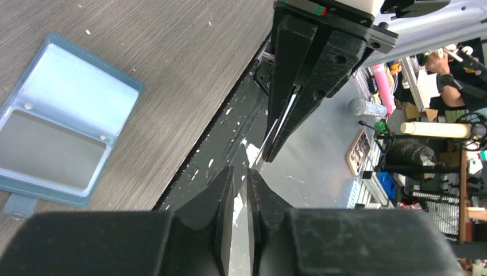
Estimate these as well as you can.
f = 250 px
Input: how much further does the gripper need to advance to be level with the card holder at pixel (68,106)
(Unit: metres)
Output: about 0.11 metres
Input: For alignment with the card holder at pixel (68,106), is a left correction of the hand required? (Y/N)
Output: Y
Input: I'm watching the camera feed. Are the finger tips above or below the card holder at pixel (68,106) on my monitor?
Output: below
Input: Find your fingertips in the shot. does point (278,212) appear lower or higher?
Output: lower
